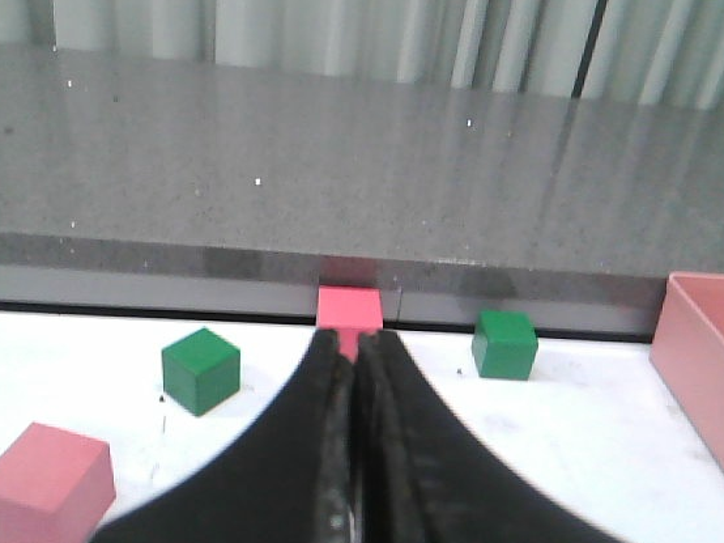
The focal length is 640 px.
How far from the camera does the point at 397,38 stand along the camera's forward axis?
3.688ft

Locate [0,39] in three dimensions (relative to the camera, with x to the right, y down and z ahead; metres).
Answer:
(-0.618, -0.396, 1.083)

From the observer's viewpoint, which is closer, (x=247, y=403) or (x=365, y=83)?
(x=247, y=403)

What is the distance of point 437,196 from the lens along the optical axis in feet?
2.48

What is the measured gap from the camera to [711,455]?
1.892ft

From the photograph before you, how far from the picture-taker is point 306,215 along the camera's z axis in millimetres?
678

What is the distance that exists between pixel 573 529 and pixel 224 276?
59.1 centimetres

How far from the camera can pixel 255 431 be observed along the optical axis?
83mm

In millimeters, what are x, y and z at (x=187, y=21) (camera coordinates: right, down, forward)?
(-305, -436, 1100)

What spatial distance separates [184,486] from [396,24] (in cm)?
113.8

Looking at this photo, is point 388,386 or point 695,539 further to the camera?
point 695,539

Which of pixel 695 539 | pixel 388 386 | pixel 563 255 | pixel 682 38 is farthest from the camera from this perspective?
pixel 682 38

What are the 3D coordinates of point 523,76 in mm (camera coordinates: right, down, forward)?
(307, -370, 1200)

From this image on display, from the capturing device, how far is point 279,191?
2.356 feet

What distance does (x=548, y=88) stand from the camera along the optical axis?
3.915ft

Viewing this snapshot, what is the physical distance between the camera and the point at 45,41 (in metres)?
1.12

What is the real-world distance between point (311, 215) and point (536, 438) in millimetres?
310

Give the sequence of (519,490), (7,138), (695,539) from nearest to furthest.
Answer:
(519,490)
(695,539)
(7,138)

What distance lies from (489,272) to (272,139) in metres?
0.37

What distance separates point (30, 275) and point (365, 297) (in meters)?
0.32

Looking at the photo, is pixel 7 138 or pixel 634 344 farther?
pixel 7 138

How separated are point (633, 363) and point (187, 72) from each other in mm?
811

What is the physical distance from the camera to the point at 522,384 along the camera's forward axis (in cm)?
63.4
